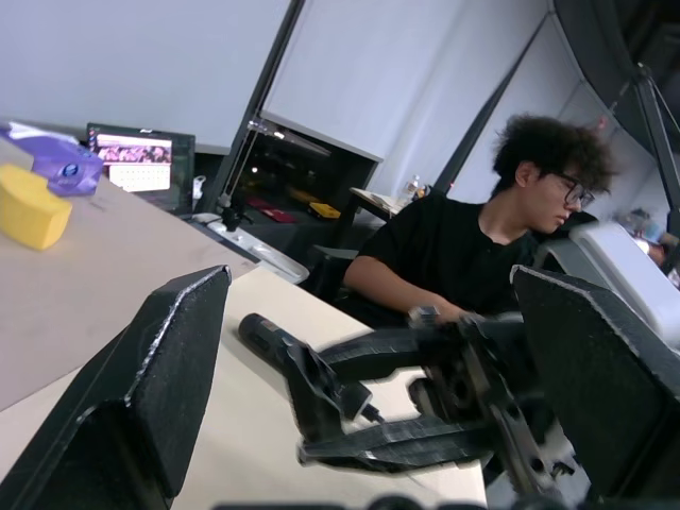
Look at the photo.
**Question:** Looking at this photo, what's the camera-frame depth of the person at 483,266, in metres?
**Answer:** roughly 0.982 metres

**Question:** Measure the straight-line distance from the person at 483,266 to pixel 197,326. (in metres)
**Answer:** roughly 0.974 metres

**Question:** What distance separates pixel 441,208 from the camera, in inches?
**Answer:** roughly 41.2 inches

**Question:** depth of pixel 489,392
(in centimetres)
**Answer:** roughly 15.6 centimetres

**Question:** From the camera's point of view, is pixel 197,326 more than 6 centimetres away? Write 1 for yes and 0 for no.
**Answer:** 1

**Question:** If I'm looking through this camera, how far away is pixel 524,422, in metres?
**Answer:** roughly 0.151 metres

